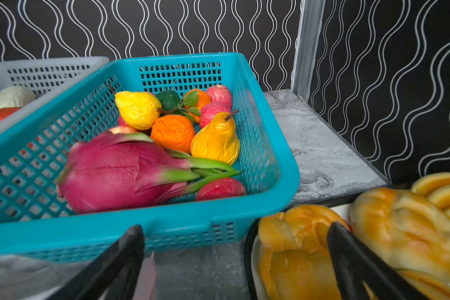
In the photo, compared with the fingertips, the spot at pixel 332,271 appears lower.
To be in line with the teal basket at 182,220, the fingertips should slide 30 mm left.
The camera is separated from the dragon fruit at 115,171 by 174 mm.
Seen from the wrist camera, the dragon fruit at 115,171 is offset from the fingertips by 111 mm left.
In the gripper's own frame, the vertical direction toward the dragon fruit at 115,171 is down.
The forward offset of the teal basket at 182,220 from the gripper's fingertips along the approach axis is 12 mm.
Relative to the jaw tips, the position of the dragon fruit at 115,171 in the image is higher.
